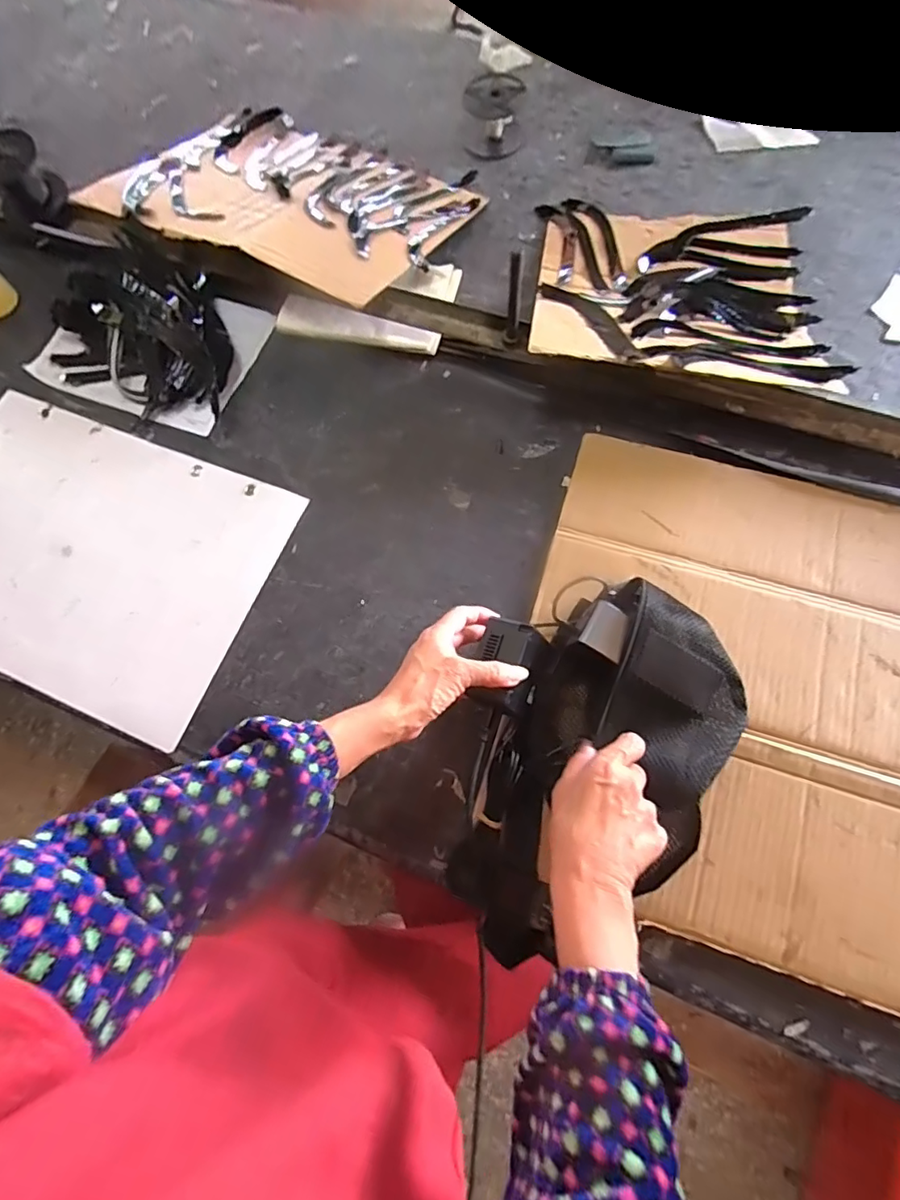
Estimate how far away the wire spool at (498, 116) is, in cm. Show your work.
Edge pixels: (492, 72), (492, 161)
Physical span: about 13.5 cm
Span in the image = 161 - 72 = 89 px
Focal length: about 540 px
Depth = focal length * physical span / span in the image = 540 * 13.5 / 89 = 81.9 cm
